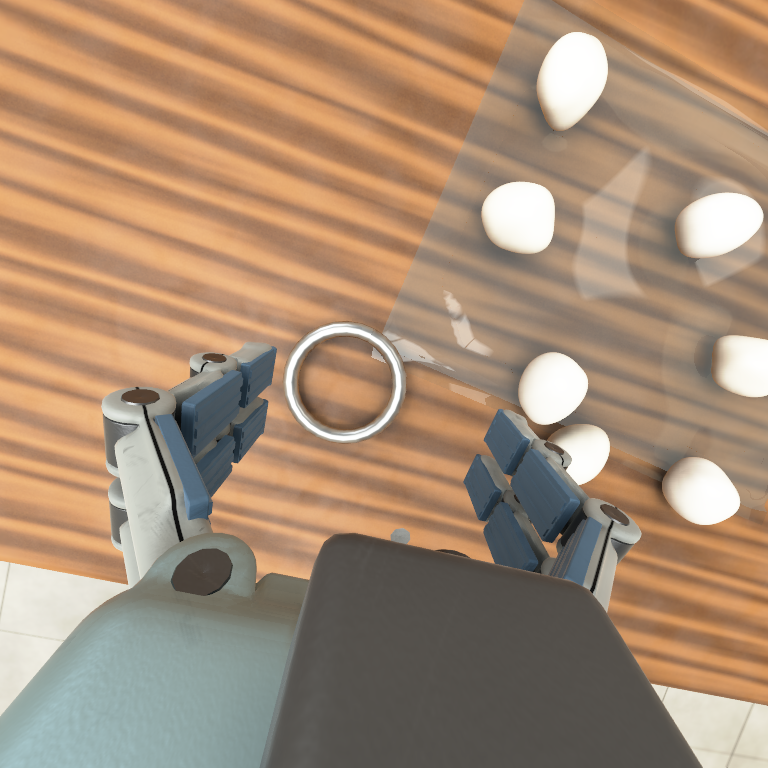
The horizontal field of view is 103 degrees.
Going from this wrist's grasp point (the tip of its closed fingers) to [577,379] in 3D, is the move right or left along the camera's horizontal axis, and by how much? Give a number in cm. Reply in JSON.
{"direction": "right", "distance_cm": 16.2}

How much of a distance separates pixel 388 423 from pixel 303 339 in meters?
0.107

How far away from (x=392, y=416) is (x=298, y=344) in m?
0.106

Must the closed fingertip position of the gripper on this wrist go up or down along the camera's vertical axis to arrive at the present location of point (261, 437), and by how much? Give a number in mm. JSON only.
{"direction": "down", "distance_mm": 30}

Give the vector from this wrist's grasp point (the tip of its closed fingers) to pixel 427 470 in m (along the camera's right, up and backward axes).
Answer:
(0.046, -0.066, -0.152)

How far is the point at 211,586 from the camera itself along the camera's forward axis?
4.3 cm

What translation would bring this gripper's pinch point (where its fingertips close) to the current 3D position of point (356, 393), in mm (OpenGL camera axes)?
(-23, 11, -140)

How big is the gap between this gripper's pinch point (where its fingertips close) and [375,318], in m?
0.157

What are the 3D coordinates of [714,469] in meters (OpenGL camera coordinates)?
(0.309, -0.080, -0.283)

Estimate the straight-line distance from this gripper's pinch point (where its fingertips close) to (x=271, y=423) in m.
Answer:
0.172

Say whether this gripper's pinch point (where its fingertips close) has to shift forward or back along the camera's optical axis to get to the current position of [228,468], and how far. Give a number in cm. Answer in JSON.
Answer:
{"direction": "back", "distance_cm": 2.8}

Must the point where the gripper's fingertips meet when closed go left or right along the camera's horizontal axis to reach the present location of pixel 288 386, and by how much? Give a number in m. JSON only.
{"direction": "left", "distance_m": 0.082}

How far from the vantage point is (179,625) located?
1.46 inches

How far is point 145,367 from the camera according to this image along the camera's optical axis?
272 millimetres

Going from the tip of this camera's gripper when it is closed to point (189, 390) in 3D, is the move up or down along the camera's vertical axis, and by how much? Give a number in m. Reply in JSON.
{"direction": "up", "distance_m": 0.018}

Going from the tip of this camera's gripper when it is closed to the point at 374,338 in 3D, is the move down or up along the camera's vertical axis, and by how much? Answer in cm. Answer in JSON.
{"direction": "up", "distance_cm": 6.1}

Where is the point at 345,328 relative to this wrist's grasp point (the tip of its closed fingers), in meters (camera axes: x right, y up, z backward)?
(-0.031, 0.069, -0.118)

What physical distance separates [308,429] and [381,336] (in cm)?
10.7

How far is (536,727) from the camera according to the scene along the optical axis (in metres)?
0.021

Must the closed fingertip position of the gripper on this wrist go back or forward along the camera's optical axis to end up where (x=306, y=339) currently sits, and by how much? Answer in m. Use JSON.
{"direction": "forward", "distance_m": 0.118}
